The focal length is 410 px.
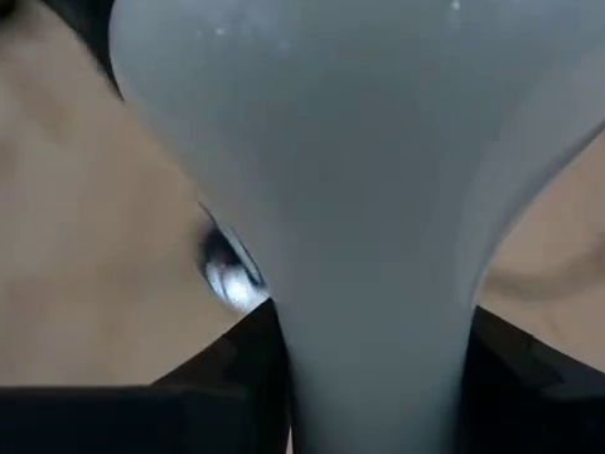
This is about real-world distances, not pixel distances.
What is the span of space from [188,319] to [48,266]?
0.126 meters

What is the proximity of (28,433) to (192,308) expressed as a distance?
0.254 metres

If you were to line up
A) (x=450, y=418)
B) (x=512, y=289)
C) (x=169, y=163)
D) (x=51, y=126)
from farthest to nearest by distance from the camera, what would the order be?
(x=51, y=126)
(x=169, y=163)
(x=512, y=289)
(x=450, y=418)

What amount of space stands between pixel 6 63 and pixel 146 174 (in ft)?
0.832

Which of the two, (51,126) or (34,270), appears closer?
(34,270)

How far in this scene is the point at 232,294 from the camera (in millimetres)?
281

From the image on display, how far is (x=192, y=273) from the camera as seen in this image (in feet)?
0.974

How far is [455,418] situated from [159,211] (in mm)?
291

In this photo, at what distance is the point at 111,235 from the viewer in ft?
1.064

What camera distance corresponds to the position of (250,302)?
0.276 meters

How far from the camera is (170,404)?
3.6 cm

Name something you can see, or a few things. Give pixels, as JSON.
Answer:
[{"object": "dome", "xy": [382, 114]}]

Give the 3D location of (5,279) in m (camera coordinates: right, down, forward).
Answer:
(-0.225, 0.040, 0.320)

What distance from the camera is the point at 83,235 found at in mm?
329

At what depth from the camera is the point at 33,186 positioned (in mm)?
363

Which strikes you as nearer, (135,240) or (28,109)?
(135,240)

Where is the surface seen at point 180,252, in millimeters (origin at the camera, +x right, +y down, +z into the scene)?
(-89, 19, 307)

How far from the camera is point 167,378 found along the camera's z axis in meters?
0.063
